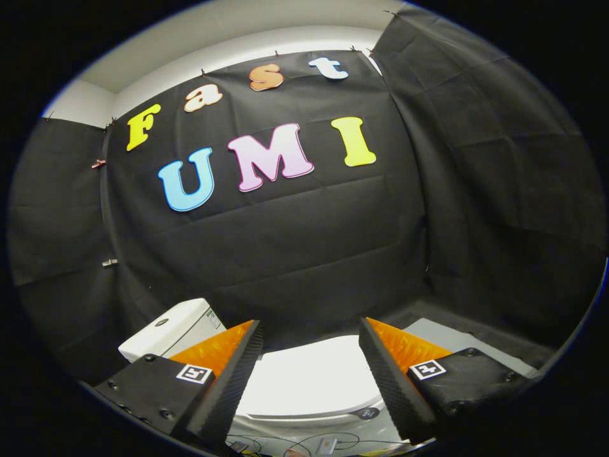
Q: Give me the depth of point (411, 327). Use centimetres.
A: 78.4
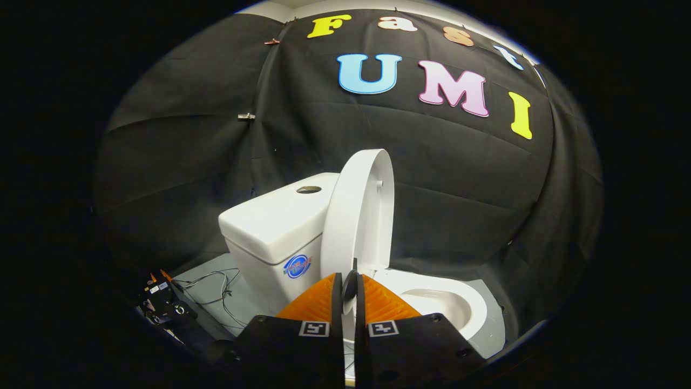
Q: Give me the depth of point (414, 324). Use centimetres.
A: 6.0
